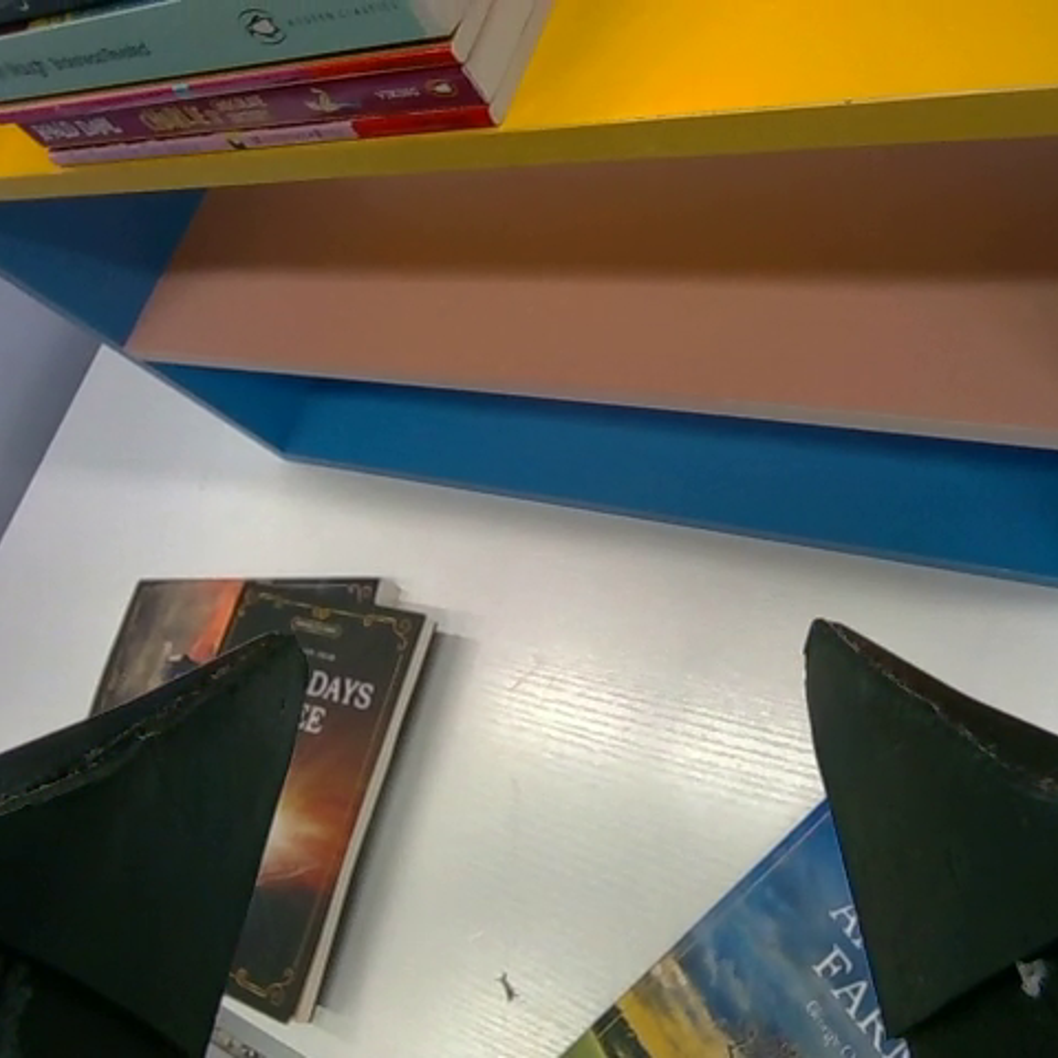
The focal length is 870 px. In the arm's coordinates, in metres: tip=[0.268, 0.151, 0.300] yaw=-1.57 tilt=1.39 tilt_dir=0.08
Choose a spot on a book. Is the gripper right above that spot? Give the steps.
Book: at (765, 979)
Where the gripper would land: (841, 861)
Error right in the image ≈ -0.034 m
Error up in the image ≈ -0.045 m
Image right, in the arm's axes = (cos(yaw), sin(yaw)) = (cos(-1.57), sin(-1.57)) = (0.001, -1.000)
Image up, in the arm's axes = (-sin(yaw), cos(yaw)) = (1.000, 0.001)
Move = error right · image right + error up · image up = -0.034 · (0.001, -1.000) + (-0.045) · (1.000, 0.001) = (-0.045, 0.034) m
Goal = tip + move = (0.268, 0.151) + (-0.045, 0.034) = (0.223, 0.185) m
Length of the move = √((-0.045)² + 0.034²) = 0.056 m
Lined up (within 0.02 m)? 0.056 ≥ 0.02, so no
